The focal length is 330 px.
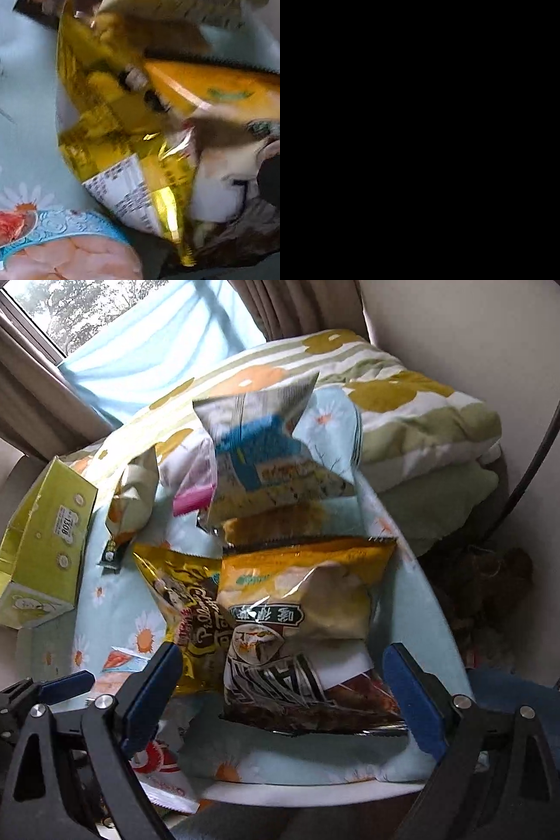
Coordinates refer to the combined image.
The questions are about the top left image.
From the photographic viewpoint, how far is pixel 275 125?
151 millimetres

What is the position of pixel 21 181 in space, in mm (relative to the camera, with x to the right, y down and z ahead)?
(-60, 21, 160)

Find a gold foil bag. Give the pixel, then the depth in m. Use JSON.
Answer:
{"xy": [109, 113], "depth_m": 0.138}

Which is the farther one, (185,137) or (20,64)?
(20,64)

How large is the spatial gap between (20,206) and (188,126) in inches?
3.59

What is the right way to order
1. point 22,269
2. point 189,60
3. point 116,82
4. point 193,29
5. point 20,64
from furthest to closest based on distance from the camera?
point 193,29, point 20,64, point 189,60, point 116,82, point 22,269

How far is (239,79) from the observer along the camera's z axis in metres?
0.163

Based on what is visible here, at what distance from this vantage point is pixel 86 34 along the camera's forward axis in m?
0.130

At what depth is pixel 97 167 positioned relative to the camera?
0.140m

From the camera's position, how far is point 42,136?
0.173 meters

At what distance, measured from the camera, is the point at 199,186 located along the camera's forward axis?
137mm

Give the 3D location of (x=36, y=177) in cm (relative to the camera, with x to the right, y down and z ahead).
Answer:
(-5.3, 1.9, 16.4)

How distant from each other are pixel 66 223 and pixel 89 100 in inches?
2.08

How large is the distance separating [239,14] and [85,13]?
97 mm

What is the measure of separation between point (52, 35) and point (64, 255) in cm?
15.1

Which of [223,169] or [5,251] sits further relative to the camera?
[223,169]

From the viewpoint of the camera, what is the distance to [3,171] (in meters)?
0.158

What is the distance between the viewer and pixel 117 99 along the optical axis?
0.136 metres
